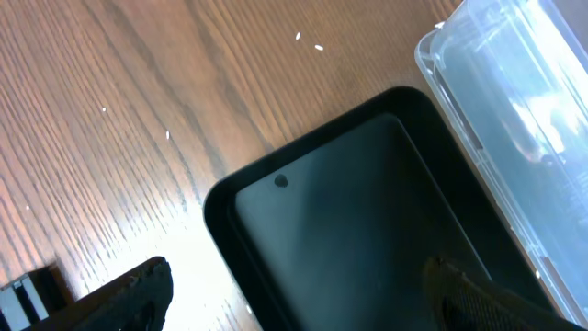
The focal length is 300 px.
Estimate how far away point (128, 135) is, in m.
0.25
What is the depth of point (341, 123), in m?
0.23
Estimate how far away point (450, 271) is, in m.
0.08
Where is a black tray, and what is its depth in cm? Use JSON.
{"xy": [362, 201], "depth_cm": 25.5}
